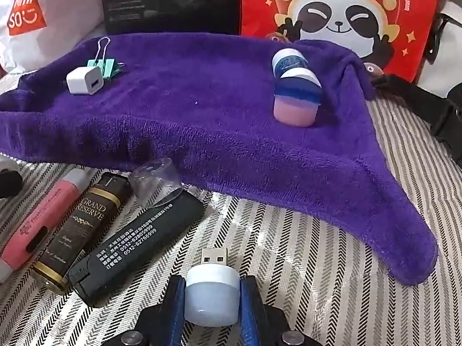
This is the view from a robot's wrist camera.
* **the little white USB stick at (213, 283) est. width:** 21mm.
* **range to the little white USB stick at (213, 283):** 106mm.
